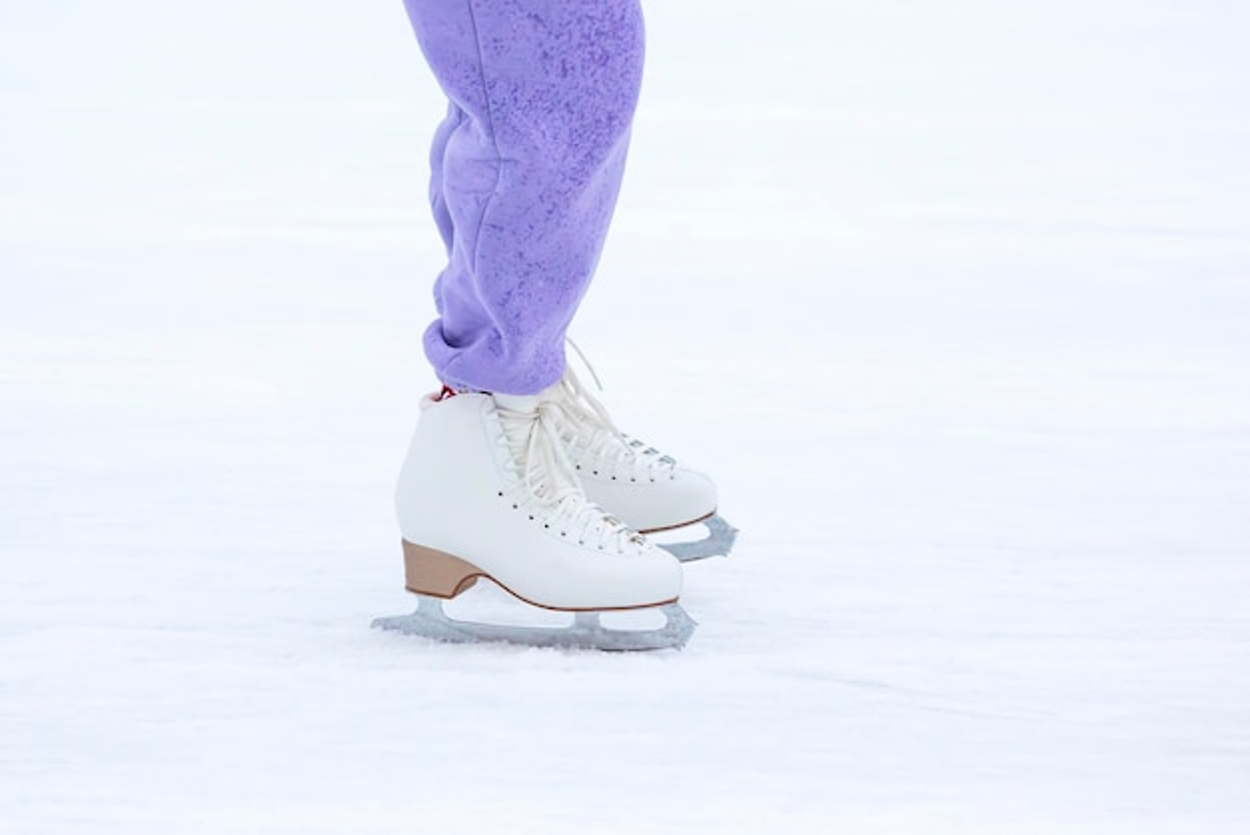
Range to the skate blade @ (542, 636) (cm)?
279.9
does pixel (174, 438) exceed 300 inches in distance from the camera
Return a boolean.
false
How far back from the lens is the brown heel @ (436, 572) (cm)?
283.0
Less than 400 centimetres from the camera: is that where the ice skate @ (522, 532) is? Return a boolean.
true
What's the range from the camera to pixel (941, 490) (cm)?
329.7
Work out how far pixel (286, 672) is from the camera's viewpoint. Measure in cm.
269.9
